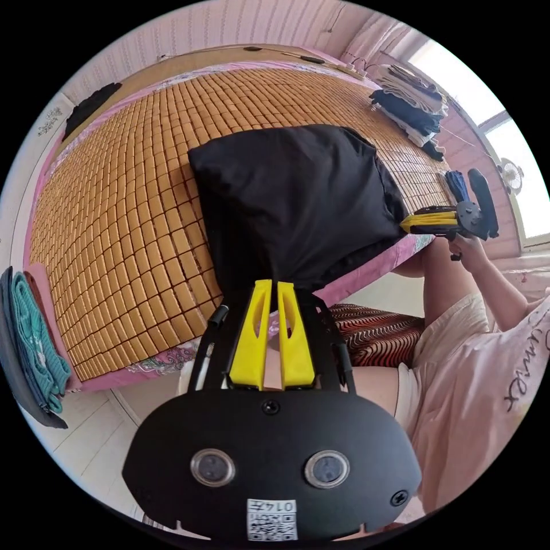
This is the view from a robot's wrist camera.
1. what is distance of pixel [168, 346] to the camera
Answer in centimeters. Format: JSON
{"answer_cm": 23.4}
2. Determine whether pixel [178, 264] is positioned at a distance of less than 46 cm from the camera. Format: JSON
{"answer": true}
3. Measure the straight-line distance from pixel [150, 360] to pixel [135, 254]. Answer in centimeters. Format: JSON
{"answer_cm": 20.2}
4. What's the depth to pixel [150, 360]? Answer in centimeters. Format: JSON
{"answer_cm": 22.9}
